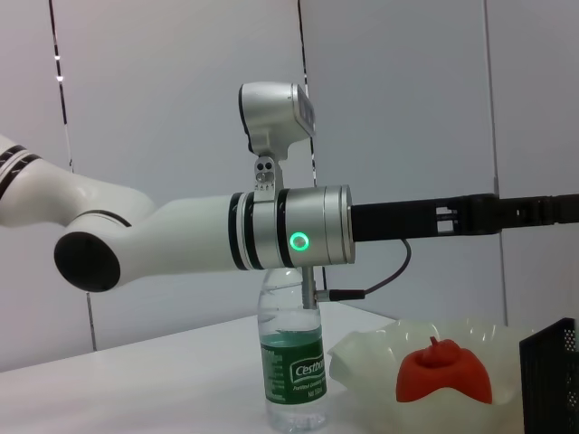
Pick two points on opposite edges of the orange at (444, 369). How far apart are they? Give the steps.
Physical size ≈ 7.6 cm
Endpoints: (400, 369), (486, 370)
Size in pixels = sqrt((486 - 400)^2 + (370 - 369)^2) = 86 px
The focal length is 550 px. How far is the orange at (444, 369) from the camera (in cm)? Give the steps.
Depth = focal length * physical size / size in pixels = 550 * 7.6 / 86 = 48.6 cm
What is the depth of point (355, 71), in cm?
87.8
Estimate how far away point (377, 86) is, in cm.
83.0
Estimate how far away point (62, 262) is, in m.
0.445
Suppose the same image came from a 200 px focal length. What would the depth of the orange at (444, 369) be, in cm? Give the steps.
Depth = focal length * physical size / size in pixels = 200 * 7.6 / 86 = 17.7 cm
